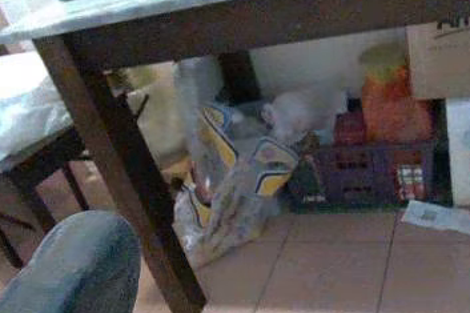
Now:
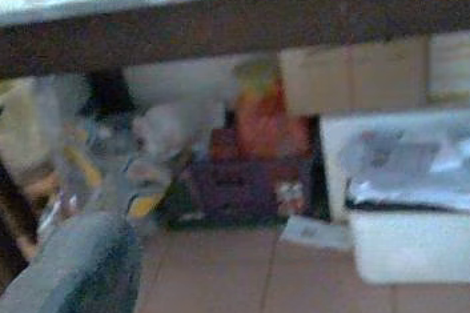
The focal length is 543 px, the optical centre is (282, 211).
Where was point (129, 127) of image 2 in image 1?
[259, 112]
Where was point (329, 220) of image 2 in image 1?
[451, 204]
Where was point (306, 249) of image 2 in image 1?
[427, 232]
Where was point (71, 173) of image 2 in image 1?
[206, 155]
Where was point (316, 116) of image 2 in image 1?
[440, 100]
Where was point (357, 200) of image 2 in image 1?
out of view
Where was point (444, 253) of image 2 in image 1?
out of view
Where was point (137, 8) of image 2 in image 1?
out of view
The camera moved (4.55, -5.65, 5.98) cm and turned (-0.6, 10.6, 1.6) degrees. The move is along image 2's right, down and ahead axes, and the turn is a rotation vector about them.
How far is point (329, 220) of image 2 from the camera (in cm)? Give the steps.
Same point in image 1: (451, 204)
Lens distortion: small
Corrected for the turn = (451, 204) rotated by (0.6, -10.6, -1.6) degrees = (345, 196)
Disparity in y = 196 - 220 = -24 px
Pixels from centre = 196 - 211 = -15 px
Depth = (focal length * move down - pixels from centre * move ahead) / disparity = (543 * (-5.65) - (-15) * 5.98) / (-24) = (-3067.95 - (-89.7)) / (-24) = -2978.25 / (-24) = 124.1 cm
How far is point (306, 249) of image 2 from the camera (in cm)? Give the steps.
Same point in image 1: (427, 232)
Lens distortion: small
Corrected for the turn = (427, 232) rotated by (0.6, -10.6, -1.6) degrees = (324, 223)
Disparity in y = 223 - 249 = -26 px
Pixels from centre = 223 - 211 = 12 px
Depth = (focal length * move down - pixels from centre * move ahead) / disparity = (543 * (-5.65) - 12 * 5.98) / (-26) = (-3067.95 - 71.76) / (-26) = -3139.71 / (-26) = 120.8 cm
